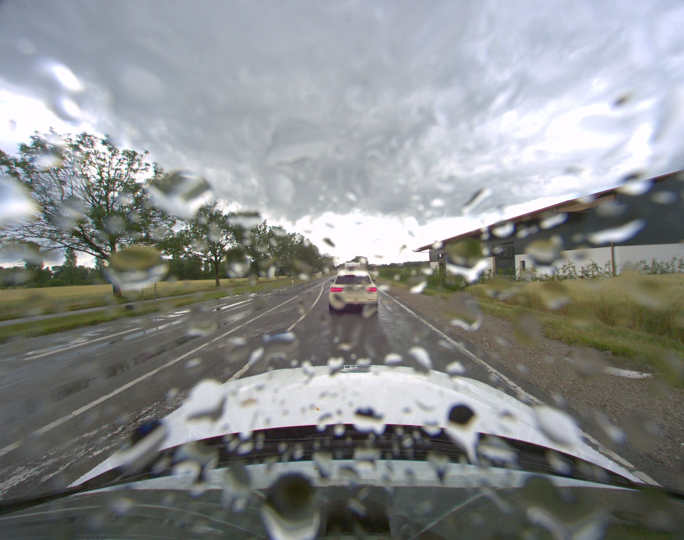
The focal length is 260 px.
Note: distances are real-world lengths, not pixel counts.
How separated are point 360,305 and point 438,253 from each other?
67.6 m

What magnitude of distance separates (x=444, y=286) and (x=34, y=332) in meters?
22.9

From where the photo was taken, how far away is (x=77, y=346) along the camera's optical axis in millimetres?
6144

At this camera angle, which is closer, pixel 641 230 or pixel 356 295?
pixel 356 295

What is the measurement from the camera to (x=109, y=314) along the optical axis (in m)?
12.2

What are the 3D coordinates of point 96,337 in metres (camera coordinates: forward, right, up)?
(7.08, -6.93, -1.87)

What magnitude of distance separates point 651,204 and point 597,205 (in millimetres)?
4678

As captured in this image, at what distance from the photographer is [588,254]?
26.1m

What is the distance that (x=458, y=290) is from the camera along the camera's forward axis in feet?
60.7

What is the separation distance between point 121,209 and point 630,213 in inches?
1622

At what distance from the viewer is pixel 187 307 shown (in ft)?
43.4

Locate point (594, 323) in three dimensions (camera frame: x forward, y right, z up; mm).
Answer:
(6944, 6717, -1467)

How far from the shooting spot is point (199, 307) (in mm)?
12798

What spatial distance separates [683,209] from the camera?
22804mm

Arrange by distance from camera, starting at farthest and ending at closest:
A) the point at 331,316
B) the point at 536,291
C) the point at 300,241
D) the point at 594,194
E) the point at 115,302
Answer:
1. the point at 300,241
2. the point at 594,194
3. the point at 115,302
4. the point at 536,291
5. the point at 331,316

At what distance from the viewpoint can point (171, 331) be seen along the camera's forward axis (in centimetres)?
732

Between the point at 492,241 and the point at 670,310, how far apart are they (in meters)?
41.7

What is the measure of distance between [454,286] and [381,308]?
12.9m

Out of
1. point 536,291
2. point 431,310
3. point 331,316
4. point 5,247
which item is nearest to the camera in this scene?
point 331,316

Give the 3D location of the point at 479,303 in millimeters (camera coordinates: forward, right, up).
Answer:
(10488, 5446, -1437)

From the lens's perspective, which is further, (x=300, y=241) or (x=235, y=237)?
(x=300, y=241)

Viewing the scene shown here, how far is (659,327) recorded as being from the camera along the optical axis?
20.3ft

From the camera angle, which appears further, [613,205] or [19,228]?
[613,205]
